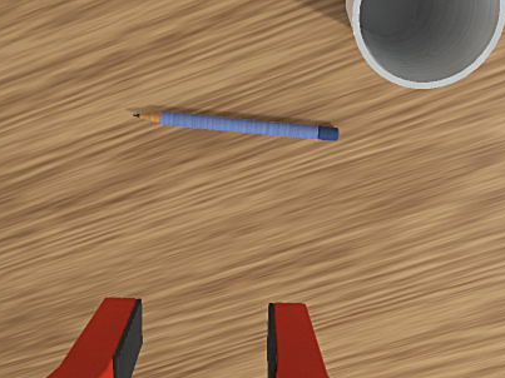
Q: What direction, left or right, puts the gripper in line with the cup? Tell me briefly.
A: Right.
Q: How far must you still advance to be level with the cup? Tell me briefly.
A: Approximately 23.8 centimetres.
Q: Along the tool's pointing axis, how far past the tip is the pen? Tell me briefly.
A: About 26.0 centimetres along the axis.
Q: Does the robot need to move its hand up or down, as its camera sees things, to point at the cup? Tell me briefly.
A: Direction: up.
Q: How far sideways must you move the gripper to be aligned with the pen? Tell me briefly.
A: Something like 0.3 centimetres right.
